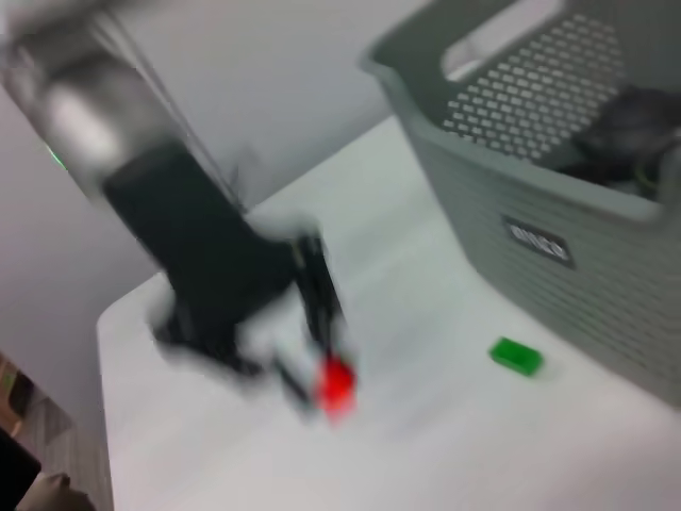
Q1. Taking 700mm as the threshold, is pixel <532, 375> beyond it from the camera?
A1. no

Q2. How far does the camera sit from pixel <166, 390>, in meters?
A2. 0.585m

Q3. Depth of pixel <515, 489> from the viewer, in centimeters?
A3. 35.3cm

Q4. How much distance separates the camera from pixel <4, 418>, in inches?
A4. 79.9in

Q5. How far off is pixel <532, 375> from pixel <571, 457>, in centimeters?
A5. 6.3cm

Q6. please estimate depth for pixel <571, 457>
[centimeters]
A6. 35.1cm

